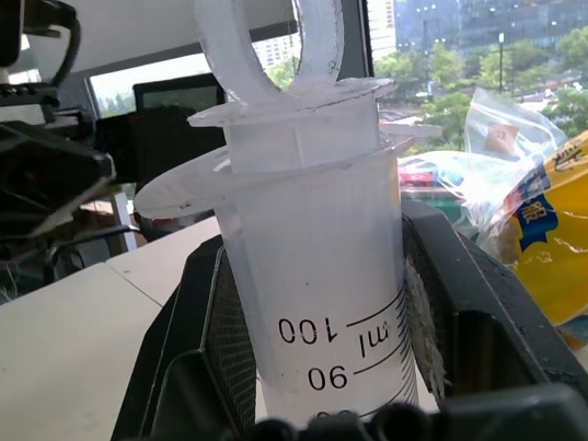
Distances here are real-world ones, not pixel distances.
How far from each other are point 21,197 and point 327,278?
0.263 ft

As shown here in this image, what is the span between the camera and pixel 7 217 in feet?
0.347

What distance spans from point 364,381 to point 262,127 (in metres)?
0.051

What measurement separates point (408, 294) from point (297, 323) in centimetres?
2.3

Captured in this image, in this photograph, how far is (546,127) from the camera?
366mm

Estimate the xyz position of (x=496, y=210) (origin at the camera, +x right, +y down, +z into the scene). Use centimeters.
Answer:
(16.3, -0.8, 35.3)

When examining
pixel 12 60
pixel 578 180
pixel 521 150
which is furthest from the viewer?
pixel 521 150

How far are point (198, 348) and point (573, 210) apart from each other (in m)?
0.282

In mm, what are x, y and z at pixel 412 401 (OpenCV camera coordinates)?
(24, 37, 90)

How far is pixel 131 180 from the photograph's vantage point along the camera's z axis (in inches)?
6.50

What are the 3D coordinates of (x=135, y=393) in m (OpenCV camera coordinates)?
(-0.022, 0.024, 0.060)

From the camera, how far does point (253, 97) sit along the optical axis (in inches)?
2.76

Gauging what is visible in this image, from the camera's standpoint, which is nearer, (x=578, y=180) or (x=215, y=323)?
(x=215, y=323)

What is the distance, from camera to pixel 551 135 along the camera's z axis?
1.198 feet

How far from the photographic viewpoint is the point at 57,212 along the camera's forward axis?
107 mm

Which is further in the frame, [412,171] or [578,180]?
[412,171]

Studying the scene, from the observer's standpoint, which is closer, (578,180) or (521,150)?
(578,180)

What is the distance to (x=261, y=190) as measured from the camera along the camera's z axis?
0.232 feet

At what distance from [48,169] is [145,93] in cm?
89.1

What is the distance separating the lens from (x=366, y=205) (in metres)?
0.073

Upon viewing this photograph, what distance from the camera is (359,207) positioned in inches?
2.87

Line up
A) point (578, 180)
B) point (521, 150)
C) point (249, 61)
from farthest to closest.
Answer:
point (521, 150) > point (578, 180) > point (249, 61)

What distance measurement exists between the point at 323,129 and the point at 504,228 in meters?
0.292
